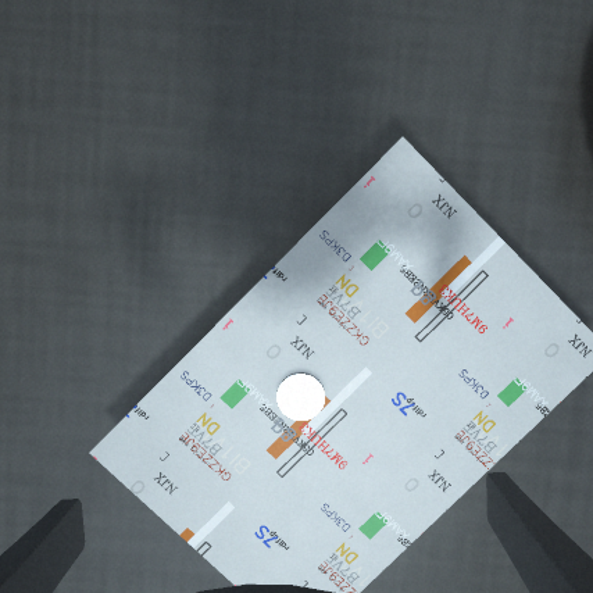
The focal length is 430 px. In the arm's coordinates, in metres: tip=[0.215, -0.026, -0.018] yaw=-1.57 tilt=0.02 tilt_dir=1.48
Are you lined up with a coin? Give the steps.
Coin: at (300, 396)
Spot straight below the gripper: (301, 401)
Error right in the image ≈ 0.000 m
Error up in the image ≈ 0.002 m
Image right, in the arm's axes = (cos(yaw), sin(yaw)) = (cos(-1.57), sin(-1.57)) = (0.001, -1.000)
Image up, in the arm's axes = (-sin(yaw), cos(yaw)) = (1.000, 0.001)
Move = error right × image right + error up × image up = 0.000 × (0.001, -1.000) + 0.002 × (1.000, 0.001) = (0.002, 0.000) m
New position = tip + move = (0.215, -0.026) + (0.002, 0.000) = (0.217, -0.026) m
Distance to move = √(0.002² + 0.000²) = 0.002 m
Lined up (within 0.02 m)? 0.002 < 0.02, so yes
